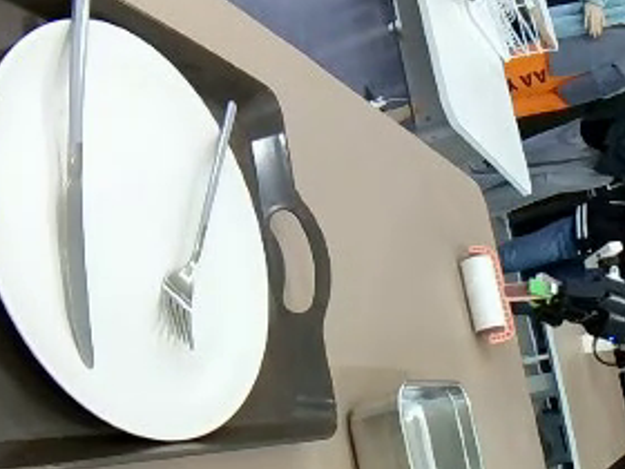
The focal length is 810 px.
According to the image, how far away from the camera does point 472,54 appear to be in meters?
1.599

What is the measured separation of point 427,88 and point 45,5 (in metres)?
0.976

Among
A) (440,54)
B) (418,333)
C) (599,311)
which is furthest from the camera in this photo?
(440,54)

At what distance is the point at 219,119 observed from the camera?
1.980 ft

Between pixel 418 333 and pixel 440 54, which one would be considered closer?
pixel 418 333

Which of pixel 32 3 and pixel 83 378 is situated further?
pixel 32 3

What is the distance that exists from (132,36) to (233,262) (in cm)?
16.6

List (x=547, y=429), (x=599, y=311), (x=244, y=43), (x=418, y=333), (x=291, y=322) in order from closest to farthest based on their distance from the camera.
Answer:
(x=291, y=322) → (x=244, y=43) → (x=418, y=333) → (x=599, y=311) → (x=547, y=429)

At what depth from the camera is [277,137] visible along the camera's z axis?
25.37 inches

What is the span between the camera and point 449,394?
76.3 cm

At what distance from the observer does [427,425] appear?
2.384ft

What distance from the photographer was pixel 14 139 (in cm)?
40.4

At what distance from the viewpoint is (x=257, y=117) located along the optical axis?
2.091 ft

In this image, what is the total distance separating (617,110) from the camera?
326.0 cm

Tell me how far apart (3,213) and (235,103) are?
0.272 meters

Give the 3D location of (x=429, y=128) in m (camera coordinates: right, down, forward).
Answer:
(0.196, -0.184, 1.376)

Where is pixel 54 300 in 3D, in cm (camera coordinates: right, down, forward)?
(-13.3, 3.0, 40.2)

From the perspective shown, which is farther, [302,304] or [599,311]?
[599,311]

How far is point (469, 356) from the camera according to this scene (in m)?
1.011

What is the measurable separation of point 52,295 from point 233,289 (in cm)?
16.3

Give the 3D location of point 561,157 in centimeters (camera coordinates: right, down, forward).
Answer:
(111.0, -36.7, 354.8)

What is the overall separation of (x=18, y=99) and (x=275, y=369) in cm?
27.8

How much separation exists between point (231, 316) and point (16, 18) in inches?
9.22
